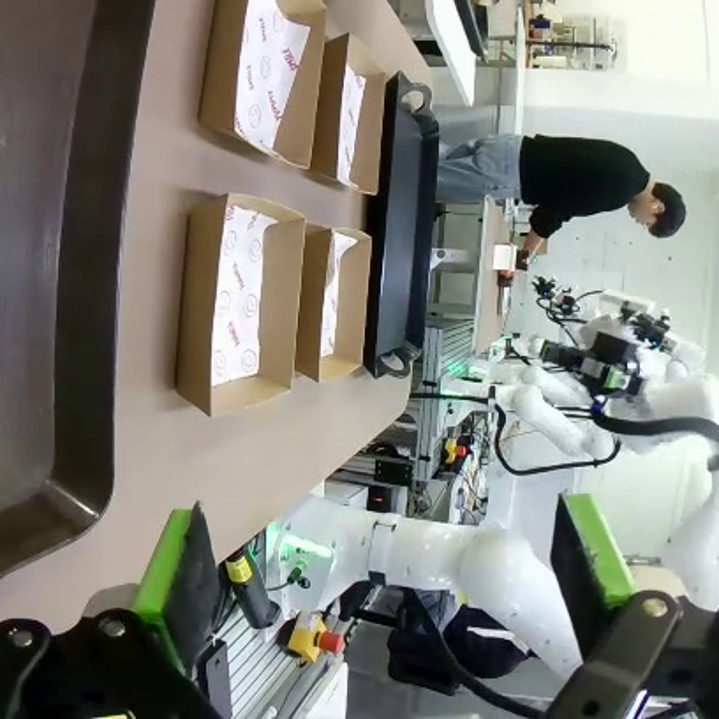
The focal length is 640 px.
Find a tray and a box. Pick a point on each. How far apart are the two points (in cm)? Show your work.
Tray: pixel (386, 277), depth: about 85.1 cm
Box: pixel (274, 376), depth: about 51.7 cm
Offset in the image plane: about 13.2 cm
Depth offset = 85.1 - 51.7 = 33.4 cm
Straight-line distance = sqrt(offset in the image plane^2 + depth offset^2) = sqrt(13.2^2 + 33.4^2) = 35.9 cm
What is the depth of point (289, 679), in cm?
103.1
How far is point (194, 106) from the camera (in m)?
0.387
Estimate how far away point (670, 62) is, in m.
3.886
